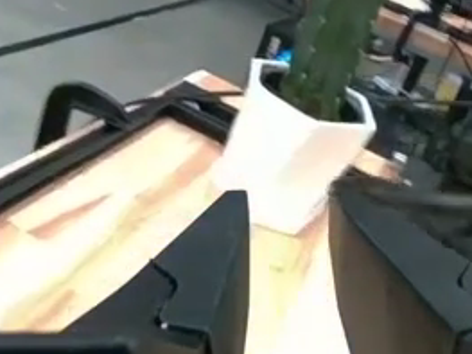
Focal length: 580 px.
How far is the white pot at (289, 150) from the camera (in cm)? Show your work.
Physical size ~ 11.8 cm
Opposite edges: (233, 128), (341, 172)
Size in pixels = sqrt((341 - 233)**2 + (172 - 128)**2) = 117 px
Depth = focal length * physical size / size in pixels = 580 * 11.8 / 117 = 58.5 cm
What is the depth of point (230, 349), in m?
0.072
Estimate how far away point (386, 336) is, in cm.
7.6
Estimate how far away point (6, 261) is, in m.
0.449
